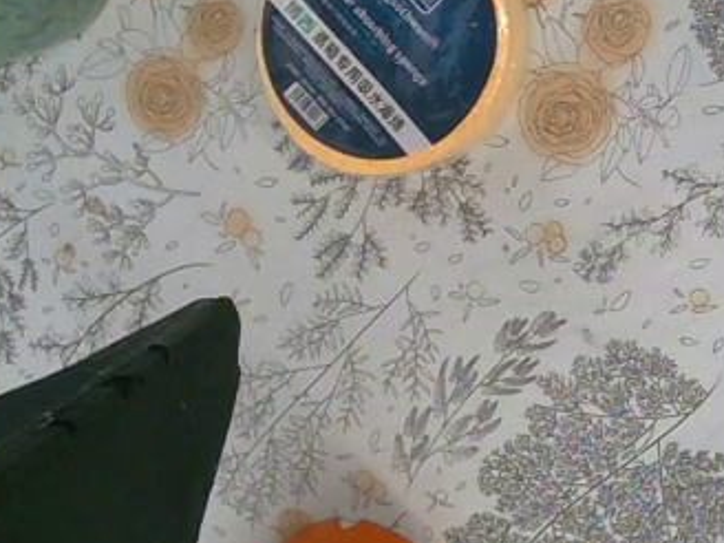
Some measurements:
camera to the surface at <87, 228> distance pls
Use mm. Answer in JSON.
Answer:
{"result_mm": 475}
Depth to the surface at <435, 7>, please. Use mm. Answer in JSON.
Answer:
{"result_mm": 351}
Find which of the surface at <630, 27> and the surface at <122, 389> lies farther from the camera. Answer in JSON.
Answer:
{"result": "surface at <630, 27>"}
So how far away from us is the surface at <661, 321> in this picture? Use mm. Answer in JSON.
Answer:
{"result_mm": 383}
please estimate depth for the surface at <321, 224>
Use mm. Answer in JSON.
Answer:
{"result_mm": 430}
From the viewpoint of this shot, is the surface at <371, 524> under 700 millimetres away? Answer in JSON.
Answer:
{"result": true}
